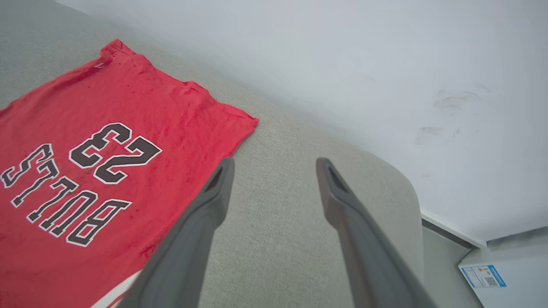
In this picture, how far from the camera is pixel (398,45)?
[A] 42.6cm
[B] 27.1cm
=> [A] 42.6cm
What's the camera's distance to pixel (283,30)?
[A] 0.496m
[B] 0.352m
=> [A] 0.496m
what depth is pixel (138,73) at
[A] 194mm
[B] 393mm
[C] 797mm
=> [B] 393mm
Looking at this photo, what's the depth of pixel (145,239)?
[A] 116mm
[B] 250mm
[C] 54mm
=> [B] 250mm
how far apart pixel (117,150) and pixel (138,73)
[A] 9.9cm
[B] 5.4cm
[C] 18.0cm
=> [C] 18.0cm
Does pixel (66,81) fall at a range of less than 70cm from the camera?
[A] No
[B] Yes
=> [B] Yes
